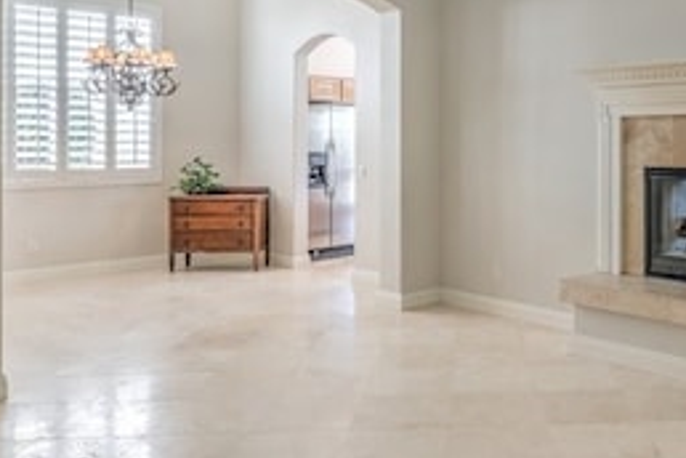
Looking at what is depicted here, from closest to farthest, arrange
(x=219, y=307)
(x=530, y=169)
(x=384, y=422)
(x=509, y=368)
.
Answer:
(x=384, y=422) → (x=509, y=368) → (x=530, y=169) → (x=219, y=307)

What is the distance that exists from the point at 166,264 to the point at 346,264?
76.0 inches

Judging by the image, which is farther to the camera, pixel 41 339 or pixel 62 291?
pixel 62 291

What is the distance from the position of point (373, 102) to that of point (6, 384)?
3.83m

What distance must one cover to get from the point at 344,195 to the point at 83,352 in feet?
13.8

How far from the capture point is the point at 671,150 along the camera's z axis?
4.39 meters

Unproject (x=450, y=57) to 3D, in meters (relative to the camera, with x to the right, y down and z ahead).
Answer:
(0.91, -1.44, 6.08)

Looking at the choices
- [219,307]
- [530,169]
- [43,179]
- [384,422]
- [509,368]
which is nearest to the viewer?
[384,422]

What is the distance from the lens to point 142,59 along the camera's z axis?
739 centimetres

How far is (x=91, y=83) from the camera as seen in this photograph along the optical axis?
7872 millimetres

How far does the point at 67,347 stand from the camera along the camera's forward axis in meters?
5.66

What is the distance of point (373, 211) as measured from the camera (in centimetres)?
741

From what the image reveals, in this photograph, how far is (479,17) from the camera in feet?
18.9

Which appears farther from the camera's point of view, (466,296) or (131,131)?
(131,131)

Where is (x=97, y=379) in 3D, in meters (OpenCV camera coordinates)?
(-1.32, 0.82, 4.89)

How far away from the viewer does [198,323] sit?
20.1 ft

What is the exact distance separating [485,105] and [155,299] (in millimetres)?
3338

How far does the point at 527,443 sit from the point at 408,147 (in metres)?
3.22

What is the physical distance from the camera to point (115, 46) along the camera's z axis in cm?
811

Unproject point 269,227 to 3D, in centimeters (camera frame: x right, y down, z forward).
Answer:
(-72, -6, 886)

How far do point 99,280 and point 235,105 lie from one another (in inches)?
96.5

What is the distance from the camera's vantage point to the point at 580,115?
5.02 m

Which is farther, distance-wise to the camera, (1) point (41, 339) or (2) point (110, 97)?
(2) point (110, 97)
